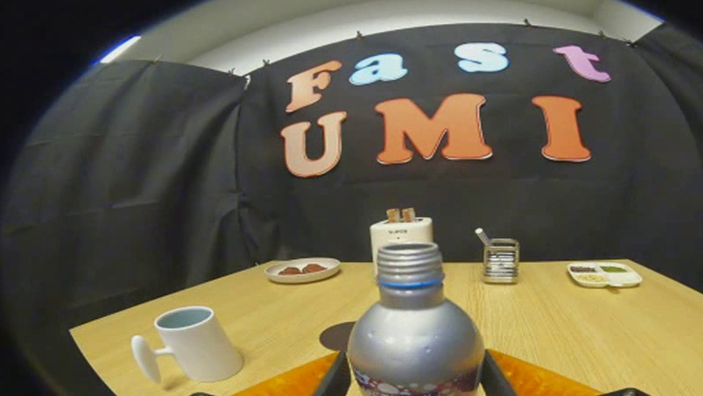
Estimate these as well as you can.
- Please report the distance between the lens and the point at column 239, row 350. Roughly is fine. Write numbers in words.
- three hundred fifty-three millimetres
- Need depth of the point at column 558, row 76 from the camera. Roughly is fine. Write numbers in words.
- six hundred eighty-two millimetres
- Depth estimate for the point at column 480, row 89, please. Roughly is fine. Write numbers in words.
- seven hundred ninety-seven millimetres
